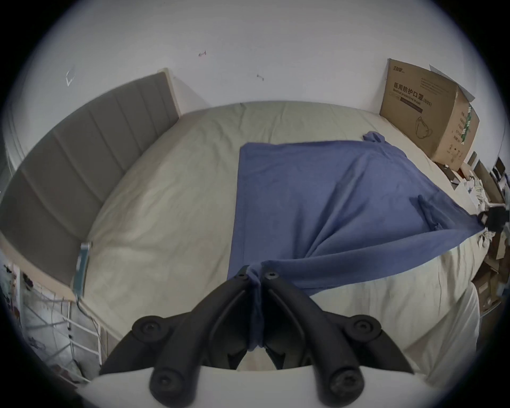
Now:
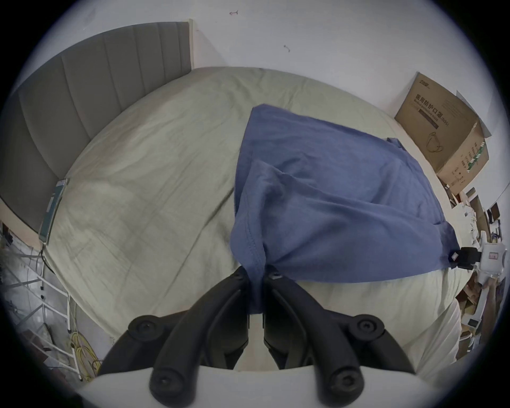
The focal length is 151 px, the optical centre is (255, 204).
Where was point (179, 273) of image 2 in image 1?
hidden
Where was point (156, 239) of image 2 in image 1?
[178, 291]
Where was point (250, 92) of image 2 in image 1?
[232, 141]
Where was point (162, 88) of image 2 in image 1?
[155, 145]
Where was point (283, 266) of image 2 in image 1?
hidden
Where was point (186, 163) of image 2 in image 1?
[189, 229]
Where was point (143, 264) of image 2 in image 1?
[171, 308]
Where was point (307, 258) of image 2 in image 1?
hidden
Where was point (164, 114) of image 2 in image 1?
[162, 179]
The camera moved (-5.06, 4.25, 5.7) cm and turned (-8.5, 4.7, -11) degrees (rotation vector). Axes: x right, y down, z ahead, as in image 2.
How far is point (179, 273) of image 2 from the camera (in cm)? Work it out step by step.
In image 1: hidden, so can't triangulate
Depth ≈ 13.1 cm
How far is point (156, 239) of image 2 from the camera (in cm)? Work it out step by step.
In image 1: (178, 291)
Lens distortion: too large to triangulate
Depth ≈ 14.6 cm
